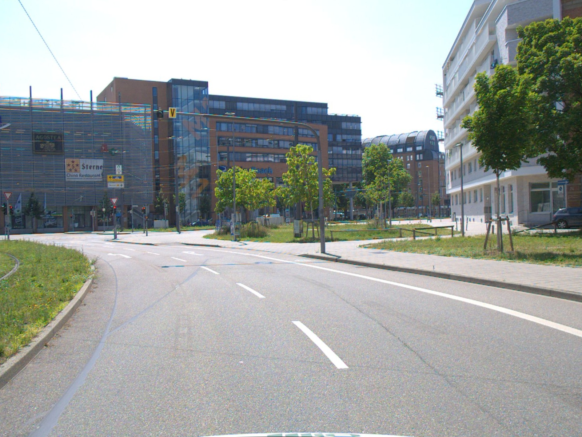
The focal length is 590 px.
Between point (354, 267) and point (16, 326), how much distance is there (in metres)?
13.4

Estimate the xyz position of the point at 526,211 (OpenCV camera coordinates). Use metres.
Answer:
(18.70, -0.57, 46.91)

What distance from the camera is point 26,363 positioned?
6179mm

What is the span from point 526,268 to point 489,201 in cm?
4729

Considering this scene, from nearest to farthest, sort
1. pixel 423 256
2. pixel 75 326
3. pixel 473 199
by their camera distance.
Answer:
pixel 75 326 < pixel 423 256 < pixel 473 199

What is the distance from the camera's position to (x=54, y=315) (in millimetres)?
8875

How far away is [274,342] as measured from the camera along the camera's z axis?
7546 mm

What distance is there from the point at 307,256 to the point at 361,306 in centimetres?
1476

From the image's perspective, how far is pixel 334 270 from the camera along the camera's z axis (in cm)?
1878

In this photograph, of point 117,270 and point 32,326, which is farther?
point 117,270

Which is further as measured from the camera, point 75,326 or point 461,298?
point 461,298

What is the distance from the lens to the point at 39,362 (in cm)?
650

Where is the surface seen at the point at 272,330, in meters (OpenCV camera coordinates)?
(-0.26, 1.53, 8.39)

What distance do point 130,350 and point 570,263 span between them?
12.8 meters

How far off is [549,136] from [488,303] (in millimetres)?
21358

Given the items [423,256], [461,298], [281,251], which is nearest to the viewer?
[461,298]

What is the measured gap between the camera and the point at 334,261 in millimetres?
22819

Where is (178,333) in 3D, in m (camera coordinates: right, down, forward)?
(-1.59, 1.54, 8.26)

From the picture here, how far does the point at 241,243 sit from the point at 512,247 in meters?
21.0

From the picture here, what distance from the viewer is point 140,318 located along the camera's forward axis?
9.60 metres

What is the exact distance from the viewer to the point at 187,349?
285 inches

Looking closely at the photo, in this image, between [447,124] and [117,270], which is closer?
[117,270]

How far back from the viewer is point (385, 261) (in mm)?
20195
